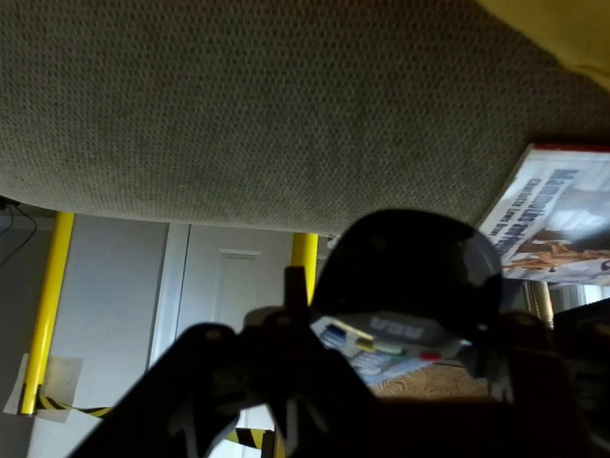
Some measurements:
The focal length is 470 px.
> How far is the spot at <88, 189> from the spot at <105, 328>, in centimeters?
Straight line: 193.5 cm.
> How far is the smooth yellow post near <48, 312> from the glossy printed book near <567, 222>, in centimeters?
Straight line: 166.5 cm.
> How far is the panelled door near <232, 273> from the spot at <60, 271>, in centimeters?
Straight line: 70.9 cm.
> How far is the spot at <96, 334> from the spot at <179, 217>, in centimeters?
Straight line: 192.8 cm.
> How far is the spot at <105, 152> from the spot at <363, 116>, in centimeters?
Straight line: 12.8 cm.
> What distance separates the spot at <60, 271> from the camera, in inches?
It's about 62.7 in away.
